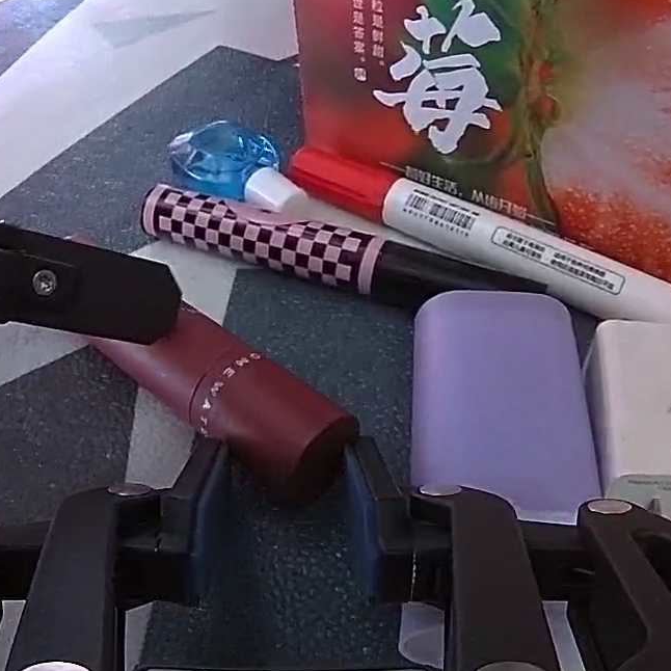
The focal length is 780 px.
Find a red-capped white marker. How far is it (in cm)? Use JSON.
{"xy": [530, 253], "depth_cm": 20.7}
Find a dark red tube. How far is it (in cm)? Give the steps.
Location: (239, 388)
Endpoints: (194, 429), (257, 352)
Apparent size = sqrt((257 - 194)^2 + (429 - 352)^2) = 99 px
Physical size: about 2.0 cm
Depth = focal length * physical size / apparent size = 780 * 2.0 / 99 = 15.8 cm
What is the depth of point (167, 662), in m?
0.141
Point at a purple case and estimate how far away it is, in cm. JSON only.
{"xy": [493, 399], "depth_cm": 16.1}
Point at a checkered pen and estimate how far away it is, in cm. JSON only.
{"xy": [280, 238], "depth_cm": 21.9}
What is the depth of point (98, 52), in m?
0.362
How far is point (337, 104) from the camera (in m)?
0.250
